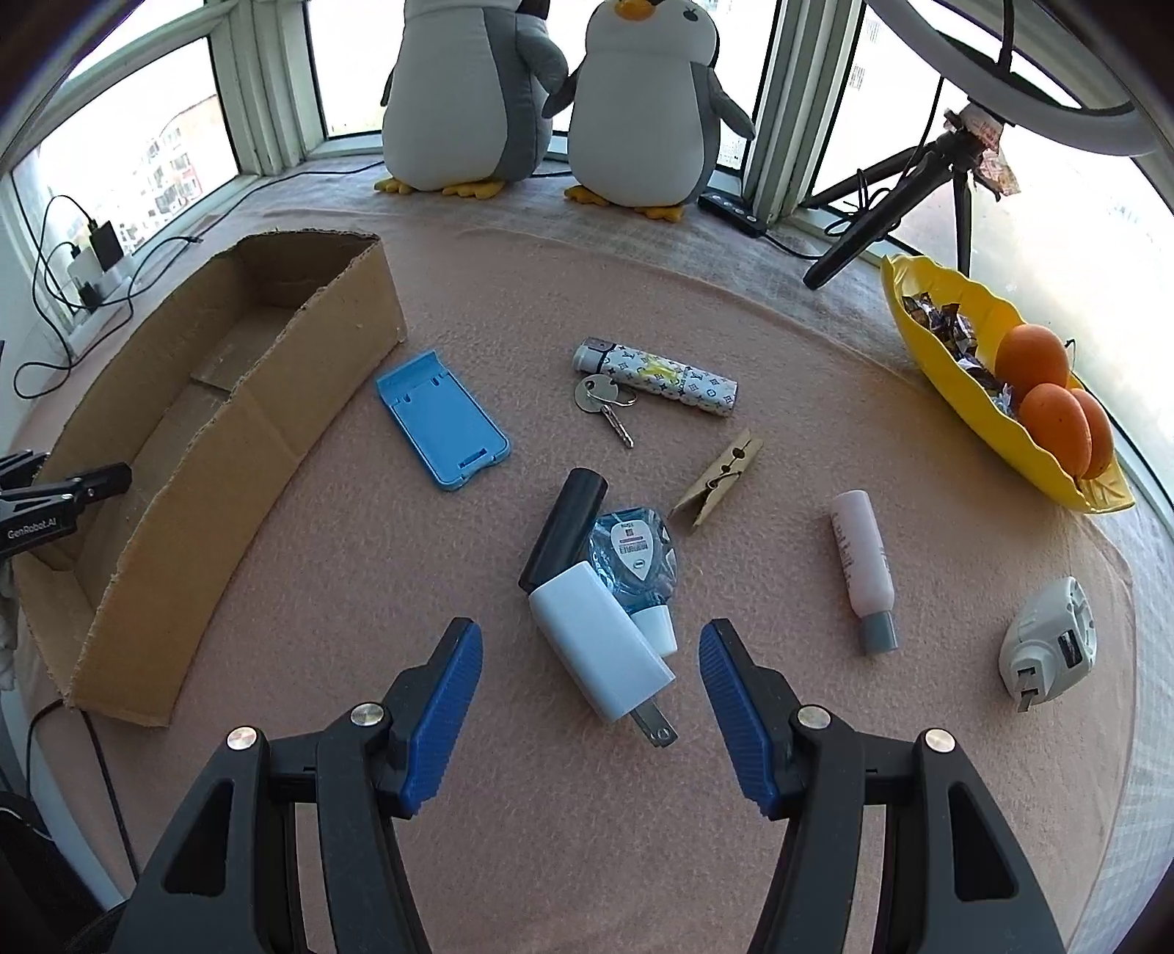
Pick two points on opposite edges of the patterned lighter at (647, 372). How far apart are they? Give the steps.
Physical span ≈ 8.1 cm
Endpoints: (576, 351), (736, 400)
Span in pixels = √((736 - 576)² + (400 - 351)²) = 167 px
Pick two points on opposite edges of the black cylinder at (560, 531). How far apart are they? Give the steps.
Physical span ≈ 1.6 cm
Endpoints: (544, 524), (584, 542)
Span in pixels = √((584 - 544)² + (542 - 524)²) = 44 px
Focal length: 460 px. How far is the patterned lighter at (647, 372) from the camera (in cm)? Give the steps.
Distance from the camera = focal length × physical span / span in pixels = 460 × 8.1 / 167 = 22.3 cm
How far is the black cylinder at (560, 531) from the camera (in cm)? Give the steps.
Distance from the camera = focal length × physical span / span in pixels = 460 × 1.6 / 44 = 16.7 cm
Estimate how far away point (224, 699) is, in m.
0.134
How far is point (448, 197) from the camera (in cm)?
33.4
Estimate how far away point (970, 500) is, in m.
0.200
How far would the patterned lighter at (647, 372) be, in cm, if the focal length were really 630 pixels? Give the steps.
Distance from the camera = focal length × physical span / span in pixels = 630 × 8.1 / 167 = 30.6 cm
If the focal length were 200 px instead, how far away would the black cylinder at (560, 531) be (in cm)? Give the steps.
Distance from the camera = focal length × physical span / span in pixels = 200 × 1.6 / 44 = 7.3 cm
